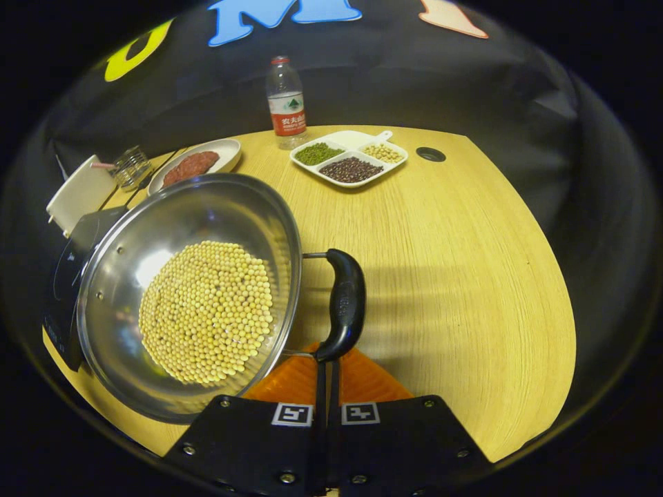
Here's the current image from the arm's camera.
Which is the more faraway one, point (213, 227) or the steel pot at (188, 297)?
point (213, 227)
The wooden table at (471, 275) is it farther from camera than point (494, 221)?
no
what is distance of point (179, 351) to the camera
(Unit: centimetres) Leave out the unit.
15.1
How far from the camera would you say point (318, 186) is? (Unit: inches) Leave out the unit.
11.5
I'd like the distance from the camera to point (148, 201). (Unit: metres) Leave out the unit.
0.196
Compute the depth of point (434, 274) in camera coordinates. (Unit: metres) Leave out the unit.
0.196
